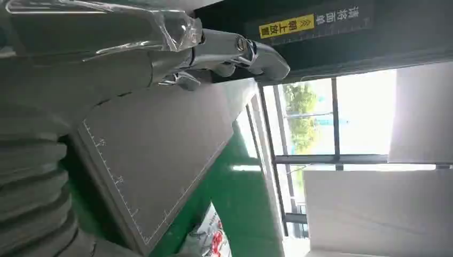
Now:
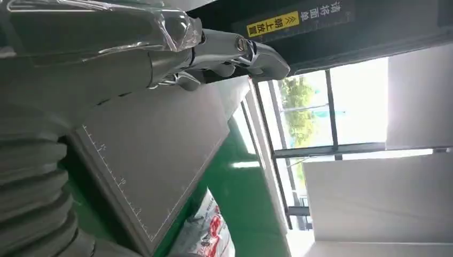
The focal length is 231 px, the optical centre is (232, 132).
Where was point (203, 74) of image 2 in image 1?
[211, 75]
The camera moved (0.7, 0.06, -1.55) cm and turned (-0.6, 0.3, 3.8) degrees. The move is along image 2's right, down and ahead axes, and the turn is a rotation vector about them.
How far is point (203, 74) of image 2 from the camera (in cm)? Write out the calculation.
Same point in image 1: (211, 75)
Lens distortion: small
Without the rotation = (211, 75) rotated by (0.6, -0.3, -3.8) degrees = (206, 74)
Parallax in x = 206 - 203 = 3 px, too small to triangulate
Estimated depth: about 55.6 cm
